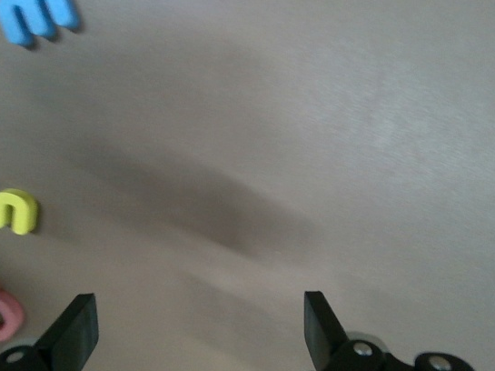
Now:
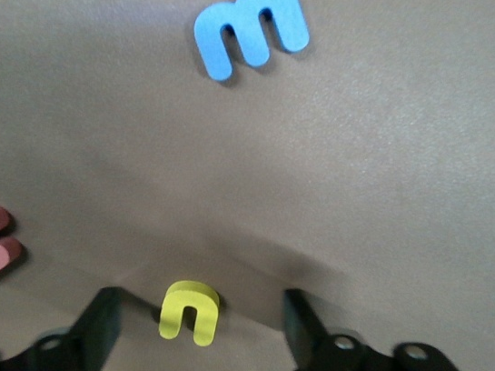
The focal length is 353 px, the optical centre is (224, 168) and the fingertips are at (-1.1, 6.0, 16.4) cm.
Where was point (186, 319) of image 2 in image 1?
[8, 214]
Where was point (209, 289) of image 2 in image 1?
[28, 195]
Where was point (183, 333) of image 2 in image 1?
[5, 224]
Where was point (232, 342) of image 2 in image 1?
[48, 236]
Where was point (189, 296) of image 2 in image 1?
[10, 197]
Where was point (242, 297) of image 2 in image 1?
[65, 206]
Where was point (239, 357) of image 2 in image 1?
[54, 248]
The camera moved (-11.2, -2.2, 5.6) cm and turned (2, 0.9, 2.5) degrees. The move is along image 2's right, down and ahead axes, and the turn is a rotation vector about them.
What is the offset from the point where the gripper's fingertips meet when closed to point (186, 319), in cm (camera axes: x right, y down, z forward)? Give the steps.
In image 1: (8, 214)
Lens distortion: small
Without the rotation = (8, 214) rotated by (-2, -0.9, -2.5) degrees = (2, 237)
Disparity in x = 2 − 186 = -184 px
Pixels from centre = 2 − 224 = -222 px
Depth = (focal length × move right − pixels from centre × move ahead) ÷ disparity = (353 × (-11.2) − (-222) × 5.6) ÷ (-184) = (-3953.6 − (-1243.2)) ÷ (-184) = -2710.4 ÷ (-184) = 14.7 cm
Right of the camera = (x − centre x) × depth ÷ focal length = (186 − 224) × 14.7 ÷ 353 = -1.6 cm
Down from the camera = (y − centre y) × depth ÷ focal length = (319 − 168) × 14.7 ÷ 353 = 6.3 cm
From the fingertips = (right, down, depth) − fingertips = (-1.6, 6.3, 14.7) − (-1.1, 6.0, 16.4) = (-0.5, 0.3, -1.7) cm
Between the fingers? yes
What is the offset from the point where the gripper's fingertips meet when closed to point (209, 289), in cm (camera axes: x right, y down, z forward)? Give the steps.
In image 1: (28, 195)
Lens distortion: small
Without the rotation = (28, 195) rotated by (-2, -0.9, -2.5) degrees = (22, 216)
Disparity in x = 22 − 209 = -187 px
Pixels from centre = 22 − 224 = -202 px
Depth = (focal length × move right − pixels from centre × move ahead) ÷ disparity = (353 × (-11.2) − (-202) × 5.6) ÷ (-187) = (-3953.6 − (-1131.2)) ÷ (-187) = -2822.4 ÷ (-187) = 15.1 cm
Right of the camera = (x − centre x) × depth ÷ focal length = (209 − 224) × 15.1 ÷ 353 = -0.6 cm
Down from the camera = (y − centre y) × depth ÷ focal length = (289 − 168) × 15.1 ÷ 353 = 5.2 cm
From the fingertips = (right, down, depth) − fingertips = (-0.6, 5.2, 15.1) − (-1.1, 6.0, 16.4) = (0.5, -0.8, -1.3) cm
Between the fingers? yes
